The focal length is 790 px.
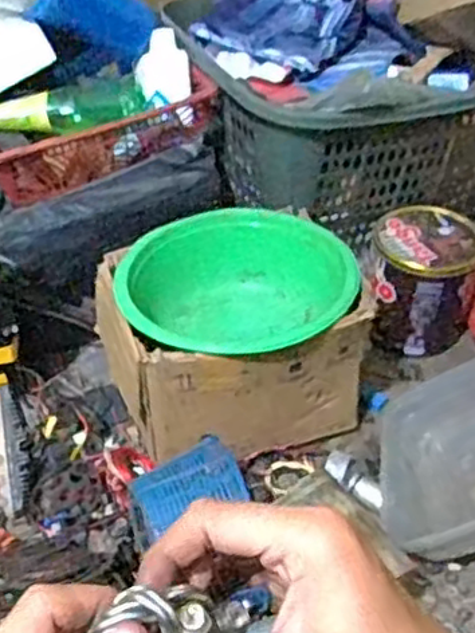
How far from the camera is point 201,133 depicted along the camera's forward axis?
1089 millimetres

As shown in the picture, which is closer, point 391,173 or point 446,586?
point 446,586

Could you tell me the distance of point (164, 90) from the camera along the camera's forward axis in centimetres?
110.4

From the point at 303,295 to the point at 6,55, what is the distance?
1.570ft

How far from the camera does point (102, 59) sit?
1.025 meters

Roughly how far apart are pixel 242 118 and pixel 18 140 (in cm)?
29.3

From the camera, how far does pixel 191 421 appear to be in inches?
35.77

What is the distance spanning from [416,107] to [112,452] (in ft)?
1.868

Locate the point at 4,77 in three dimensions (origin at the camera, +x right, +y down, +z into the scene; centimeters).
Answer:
(-28.9, -29.5, 99.3)

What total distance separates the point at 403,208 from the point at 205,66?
33.7 centimetres

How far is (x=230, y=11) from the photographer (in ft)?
3.977

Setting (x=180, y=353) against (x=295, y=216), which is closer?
(x=180, y=353)

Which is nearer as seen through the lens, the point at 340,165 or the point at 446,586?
the point at 446,586

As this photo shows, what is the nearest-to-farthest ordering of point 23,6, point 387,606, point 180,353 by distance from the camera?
point 387,606 < point 180,353 < point 23,6

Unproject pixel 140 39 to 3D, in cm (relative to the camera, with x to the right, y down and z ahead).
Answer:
(-13.0, -36.2, 107.4)

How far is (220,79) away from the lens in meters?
1.034

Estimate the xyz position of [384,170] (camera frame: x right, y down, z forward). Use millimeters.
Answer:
(197, -195, 1116)

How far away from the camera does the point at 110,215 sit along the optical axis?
106.6 cm

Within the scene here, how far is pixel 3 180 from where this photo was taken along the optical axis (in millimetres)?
1025

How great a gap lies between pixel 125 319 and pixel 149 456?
198 millimetres

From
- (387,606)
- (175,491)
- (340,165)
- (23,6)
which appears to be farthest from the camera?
(340,165)

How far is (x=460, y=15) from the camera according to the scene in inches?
43.10

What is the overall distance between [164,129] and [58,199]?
170 mm
